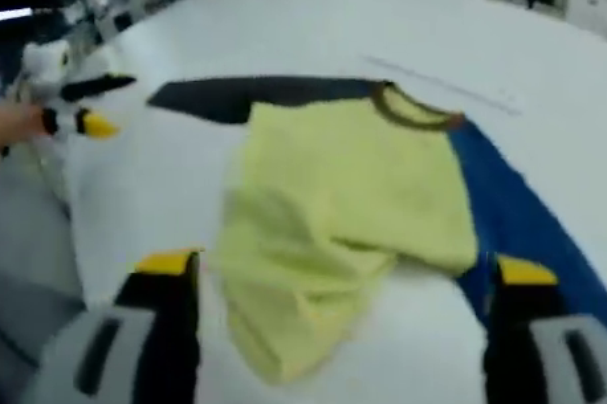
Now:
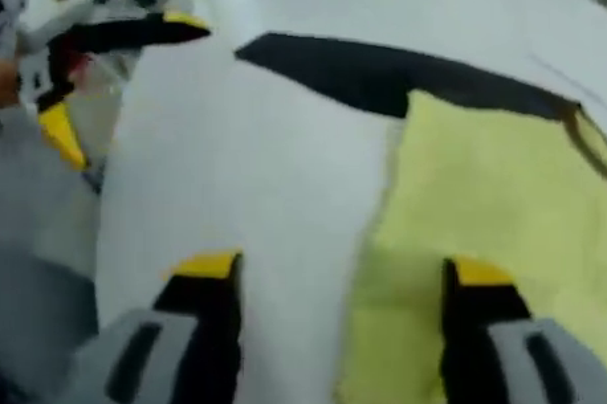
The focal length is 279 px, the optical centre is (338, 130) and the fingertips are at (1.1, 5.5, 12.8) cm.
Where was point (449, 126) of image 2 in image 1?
[276, 122]
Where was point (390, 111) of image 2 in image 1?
[242, 120]
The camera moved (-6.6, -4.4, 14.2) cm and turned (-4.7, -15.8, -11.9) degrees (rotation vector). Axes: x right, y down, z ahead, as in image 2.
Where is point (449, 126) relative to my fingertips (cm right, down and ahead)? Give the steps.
Same point in image 1: (276, 122)
Lens distortion: too large to triangulate
Depth ≈ 23.8 cm
Right of the camera ≈ 10.1 cm
Down from the camera ≈ -0.3 cm
From the fingertips = (right, down, depth) - fingertips = (10.1, -0.3, 23.8) - (1.1, 5.5, 12.8) = (9.0, -5.8, 11.0) cm
Between the fingers? no
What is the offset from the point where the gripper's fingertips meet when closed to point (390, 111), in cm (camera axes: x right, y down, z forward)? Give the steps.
Same point in image 1: (242, 120)
Lens distortion: too large to triangulate
Depth ≈ 26.4 cm
Right of the camera = (x - centre x) × depth / focal length = (390 - 338) × 26.4 / 279 = 4.9 cm
Down from the camera = (y - centre y) × depth / focal length = (111 - 130) × 26.4 / 279 = -1.8 cm
From the fingertips = (right, down, depth) - fingertips = (4.9, -1.8, 26.4) - (1.1, 5.5, 12.8) = (3.8, -7.3, 13.6) cm
Between the fingers? no
